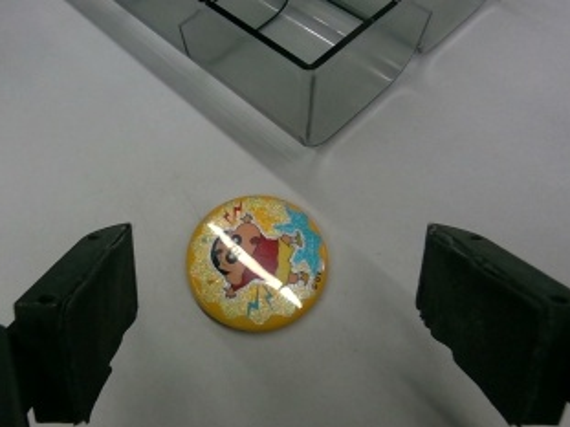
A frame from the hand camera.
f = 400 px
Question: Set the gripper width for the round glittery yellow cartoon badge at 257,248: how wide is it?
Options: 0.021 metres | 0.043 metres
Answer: 0.043 metres

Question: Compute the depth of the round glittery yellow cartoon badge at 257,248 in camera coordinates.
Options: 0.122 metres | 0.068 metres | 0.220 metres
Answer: 0.122 metres

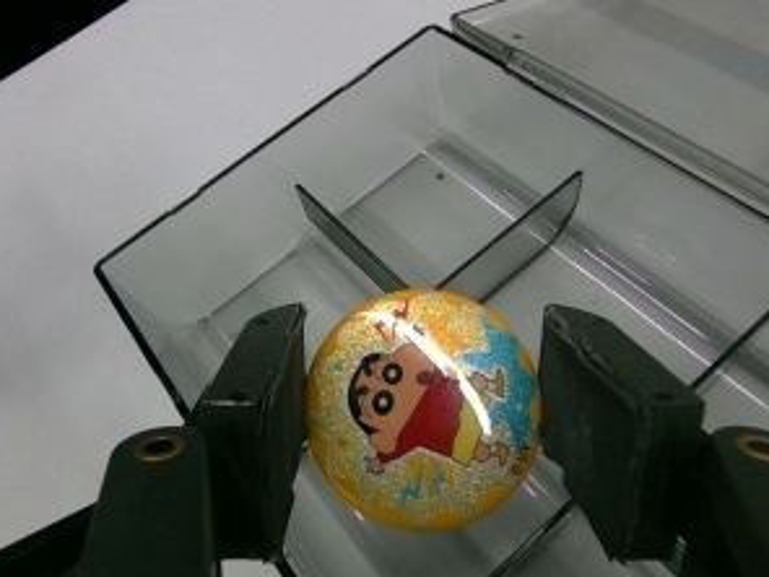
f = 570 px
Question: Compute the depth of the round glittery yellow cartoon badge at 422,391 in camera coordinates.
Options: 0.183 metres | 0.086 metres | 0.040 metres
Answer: 0.086 metres

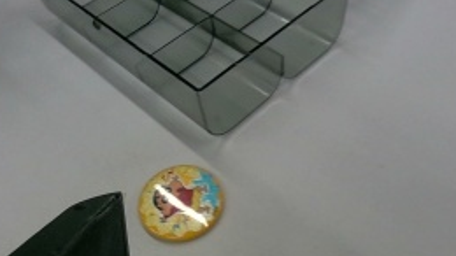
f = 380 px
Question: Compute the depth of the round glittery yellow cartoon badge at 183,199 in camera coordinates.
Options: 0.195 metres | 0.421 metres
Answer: 0.195 metres

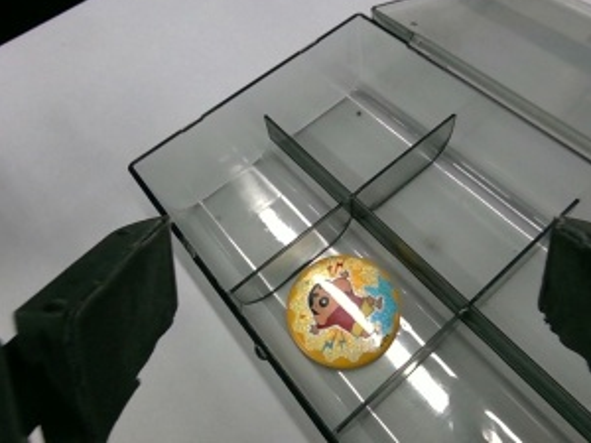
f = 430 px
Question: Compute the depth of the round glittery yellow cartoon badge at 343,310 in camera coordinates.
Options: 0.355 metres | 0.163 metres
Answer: 0.163 metres

